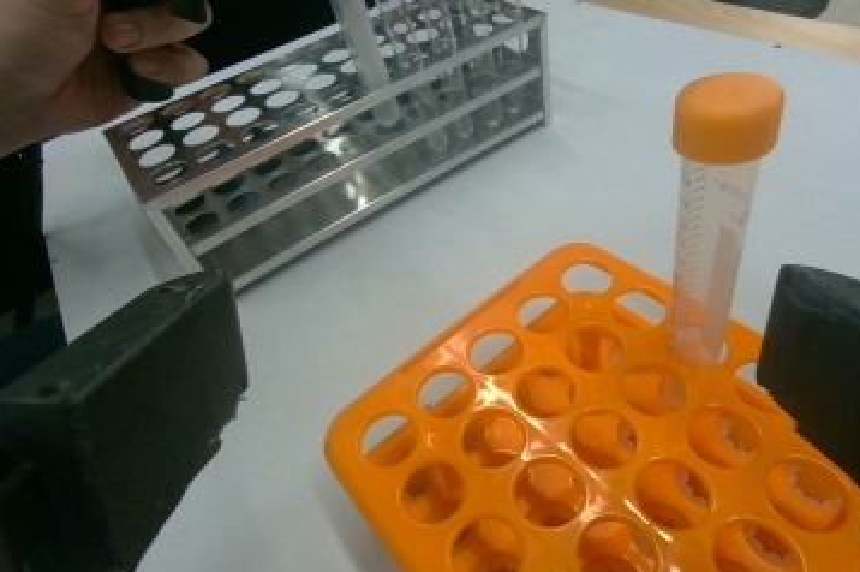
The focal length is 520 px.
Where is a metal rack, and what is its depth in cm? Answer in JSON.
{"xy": [253, 212], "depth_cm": 26.6}
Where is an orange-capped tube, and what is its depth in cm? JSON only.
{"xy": [726, 123], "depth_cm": 10.3}
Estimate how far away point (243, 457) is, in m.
0.217
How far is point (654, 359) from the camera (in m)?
0.161
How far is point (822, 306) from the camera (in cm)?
7.1
